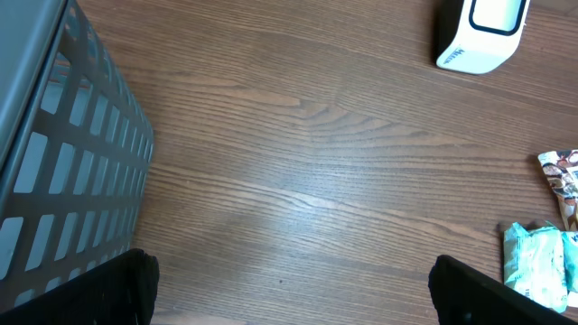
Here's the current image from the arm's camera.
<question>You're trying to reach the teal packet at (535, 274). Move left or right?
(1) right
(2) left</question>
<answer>(1) right</answer>
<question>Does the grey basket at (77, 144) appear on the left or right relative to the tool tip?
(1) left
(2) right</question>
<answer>(1) left</answer>
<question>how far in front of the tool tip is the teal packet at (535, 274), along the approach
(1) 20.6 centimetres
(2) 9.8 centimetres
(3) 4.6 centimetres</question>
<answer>(1) 20.6 centimetres</answer>
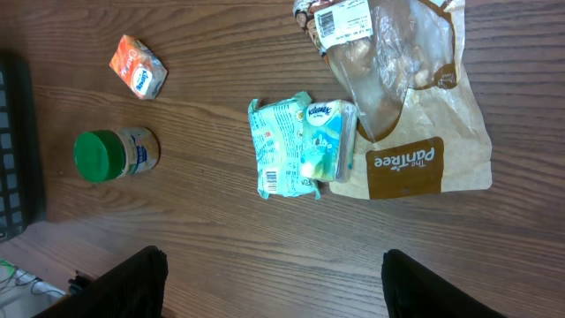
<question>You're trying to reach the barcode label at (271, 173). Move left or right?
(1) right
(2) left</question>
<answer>(2) left</answer>
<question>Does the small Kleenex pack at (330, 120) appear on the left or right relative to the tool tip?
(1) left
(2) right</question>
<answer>(2) right</answer>
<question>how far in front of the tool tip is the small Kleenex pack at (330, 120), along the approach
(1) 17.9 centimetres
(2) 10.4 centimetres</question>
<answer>(1) 17.9 centimetres</answer>
